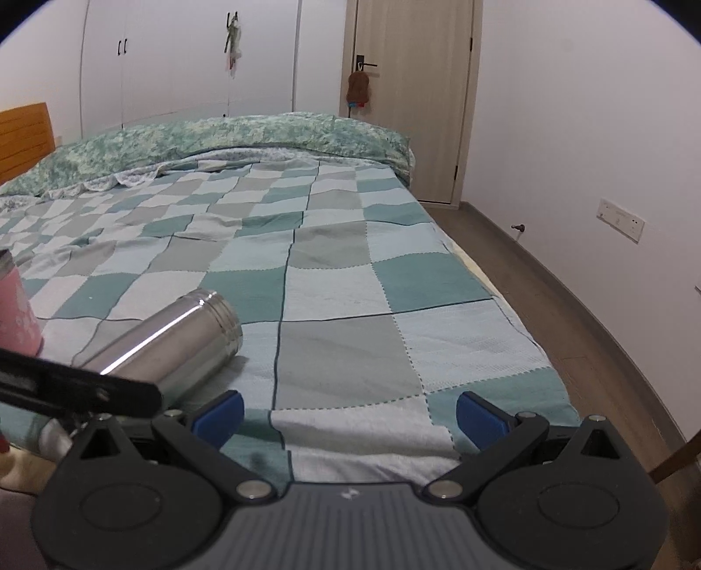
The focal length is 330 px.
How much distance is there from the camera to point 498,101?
5.146 feet

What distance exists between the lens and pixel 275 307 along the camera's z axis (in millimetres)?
307

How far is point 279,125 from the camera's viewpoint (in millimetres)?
899

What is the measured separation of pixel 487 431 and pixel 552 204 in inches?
64.03

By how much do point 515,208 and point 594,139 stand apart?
72.1 cm

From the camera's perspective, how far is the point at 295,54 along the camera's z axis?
1.560m

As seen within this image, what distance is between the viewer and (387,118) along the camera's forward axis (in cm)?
188.1

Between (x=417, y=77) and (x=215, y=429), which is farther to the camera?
(x=417, y=77)

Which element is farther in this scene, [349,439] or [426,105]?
[426,105]

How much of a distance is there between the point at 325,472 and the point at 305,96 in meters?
2.207

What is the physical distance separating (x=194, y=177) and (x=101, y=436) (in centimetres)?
89.1

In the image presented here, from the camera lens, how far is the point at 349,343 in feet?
0.857

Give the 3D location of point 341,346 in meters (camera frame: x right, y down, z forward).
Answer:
(-0.009, 0.023, 0.259)

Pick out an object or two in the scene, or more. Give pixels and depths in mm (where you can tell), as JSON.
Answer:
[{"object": "green quilt", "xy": [228, 140], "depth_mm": 866}, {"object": "pink cup", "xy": [18, 316]}, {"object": "steel cup", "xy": [175, 347], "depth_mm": 185}, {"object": "bed", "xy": [333, 290], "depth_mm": 328}]

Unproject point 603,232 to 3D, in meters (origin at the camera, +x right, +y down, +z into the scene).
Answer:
(1.017, -0.343, 0.999)

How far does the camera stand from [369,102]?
71.17 inches

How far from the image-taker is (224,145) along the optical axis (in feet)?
2.831
